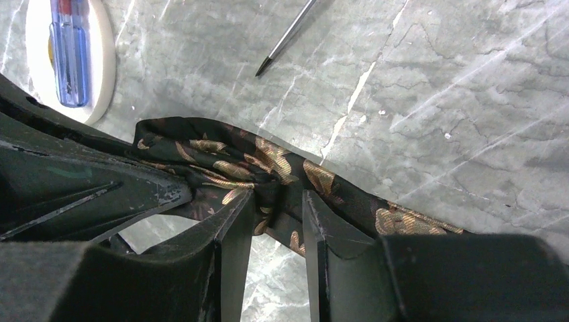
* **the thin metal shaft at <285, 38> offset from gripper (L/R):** Right: 0.003 m
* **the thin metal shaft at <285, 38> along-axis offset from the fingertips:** 0.058 m
